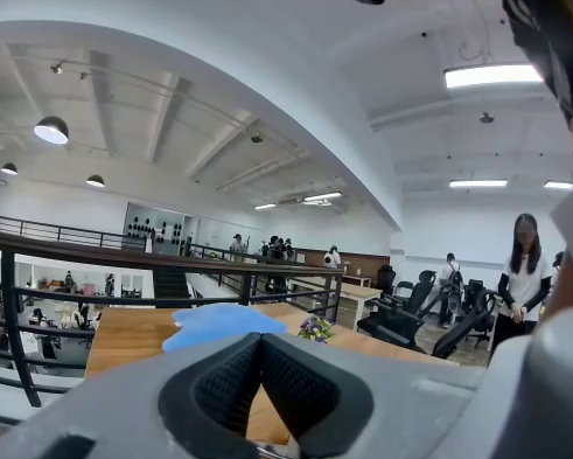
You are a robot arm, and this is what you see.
The depth of pixel (304,271) is 1.46 meters.
Pixel (141,166) lies at a distance from pixel (300,132) of about 5.96 meters.
The camera sees pixel (274,172) at a depth of 5.23 meters.
